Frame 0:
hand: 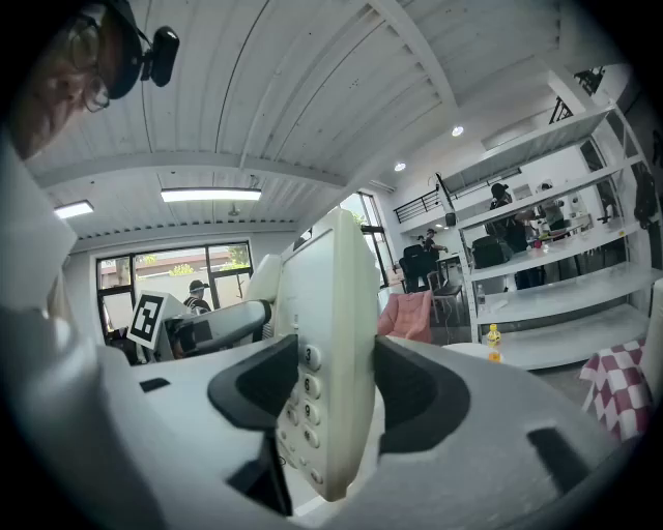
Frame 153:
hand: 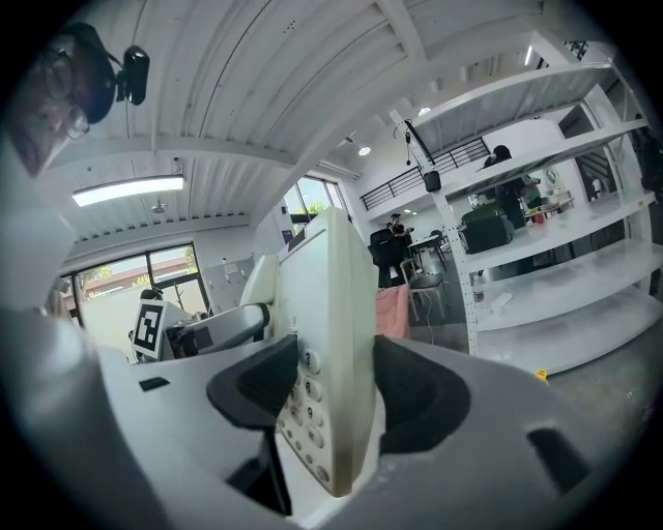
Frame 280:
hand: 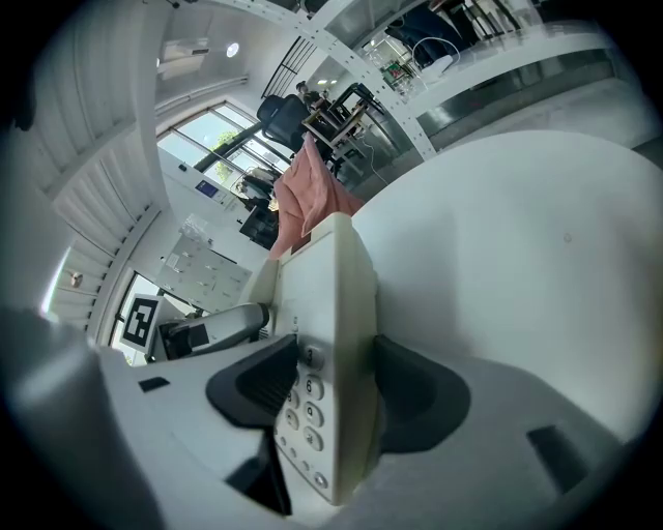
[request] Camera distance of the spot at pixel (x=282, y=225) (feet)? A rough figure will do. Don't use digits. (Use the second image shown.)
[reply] Thirteen feet
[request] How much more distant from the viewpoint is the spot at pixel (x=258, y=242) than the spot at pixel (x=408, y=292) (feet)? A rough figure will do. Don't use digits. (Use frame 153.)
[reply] Seven feet
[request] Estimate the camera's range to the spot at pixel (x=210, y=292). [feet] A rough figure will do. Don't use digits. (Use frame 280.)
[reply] Seven feet
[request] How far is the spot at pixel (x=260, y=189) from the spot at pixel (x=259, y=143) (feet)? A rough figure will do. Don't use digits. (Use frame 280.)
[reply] Eight feet
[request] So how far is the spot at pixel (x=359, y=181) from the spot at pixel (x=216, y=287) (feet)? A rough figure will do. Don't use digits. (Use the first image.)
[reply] Eleven feet
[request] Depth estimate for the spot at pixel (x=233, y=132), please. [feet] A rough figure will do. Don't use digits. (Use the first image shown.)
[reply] Four feet
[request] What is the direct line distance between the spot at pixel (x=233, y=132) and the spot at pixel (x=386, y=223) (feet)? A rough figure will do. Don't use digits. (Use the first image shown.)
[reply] Twenty-two feet
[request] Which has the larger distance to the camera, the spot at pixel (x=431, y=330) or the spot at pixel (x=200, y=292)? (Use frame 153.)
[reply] The spot at pixel (x=200, y=292)
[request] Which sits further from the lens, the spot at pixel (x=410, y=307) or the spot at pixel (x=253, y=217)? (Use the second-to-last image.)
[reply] The spot at pixel (x=253, y=217)
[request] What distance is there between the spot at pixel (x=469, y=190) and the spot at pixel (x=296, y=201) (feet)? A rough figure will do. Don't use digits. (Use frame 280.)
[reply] Four feet
